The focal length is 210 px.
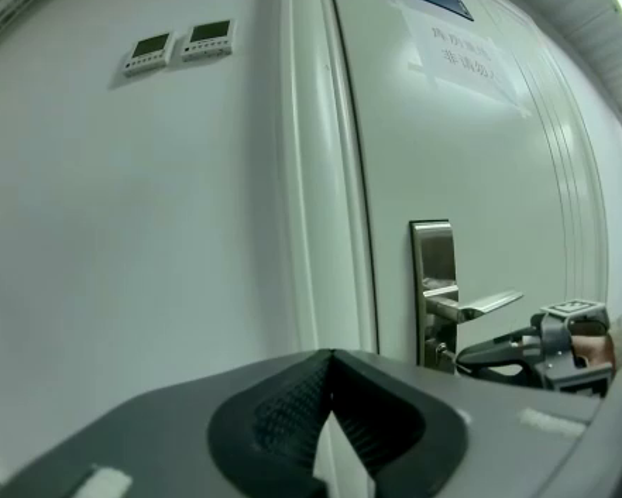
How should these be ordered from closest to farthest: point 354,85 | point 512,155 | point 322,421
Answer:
point 322,421, point 354,85, point 512,155

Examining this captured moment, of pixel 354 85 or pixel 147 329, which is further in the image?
pixel 354 85

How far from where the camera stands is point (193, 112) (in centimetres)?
24.9

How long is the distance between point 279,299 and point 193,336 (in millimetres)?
122

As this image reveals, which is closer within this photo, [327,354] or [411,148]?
[327,354]

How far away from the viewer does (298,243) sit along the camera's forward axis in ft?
0.773

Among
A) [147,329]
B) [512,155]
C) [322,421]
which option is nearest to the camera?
[322,421]

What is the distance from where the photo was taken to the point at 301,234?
23.6 cm

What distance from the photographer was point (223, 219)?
252 millimetres

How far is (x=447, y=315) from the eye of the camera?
24.2 cm

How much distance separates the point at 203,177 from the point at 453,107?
412mm

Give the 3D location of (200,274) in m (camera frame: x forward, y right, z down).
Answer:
(0.248, -0.135, 0.031)

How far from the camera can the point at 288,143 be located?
236 mm

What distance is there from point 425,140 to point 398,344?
1.006 feet

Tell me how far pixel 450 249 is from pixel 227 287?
12.04 inches

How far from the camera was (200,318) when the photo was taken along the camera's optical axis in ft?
0.810

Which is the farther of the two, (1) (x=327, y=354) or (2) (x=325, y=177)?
(2) (x=325, y=177)

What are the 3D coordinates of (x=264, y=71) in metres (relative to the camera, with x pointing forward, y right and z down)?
(0.257, -0.073, -0.258)

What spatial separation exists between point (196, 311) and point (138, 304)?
0.085 metres

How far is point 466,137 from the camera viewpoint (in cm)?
28.5

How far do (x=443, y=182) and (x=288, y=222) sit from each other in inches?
9.38

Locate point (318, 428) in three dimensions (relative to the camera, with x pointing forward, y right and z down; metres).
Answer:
(0.092, 0.002, 0.094)

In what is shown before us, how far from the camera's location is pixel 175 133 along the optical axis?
24.7 cm
